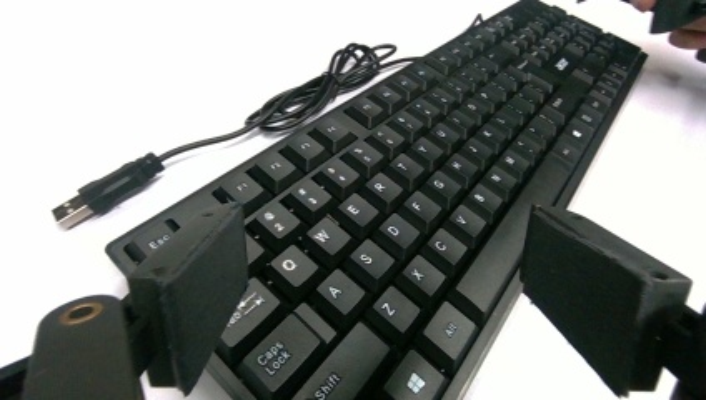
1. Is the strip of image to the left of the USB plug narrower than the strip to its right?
Yes
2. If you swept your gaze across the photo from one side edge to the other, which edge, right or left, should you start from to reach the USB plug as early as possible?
Left
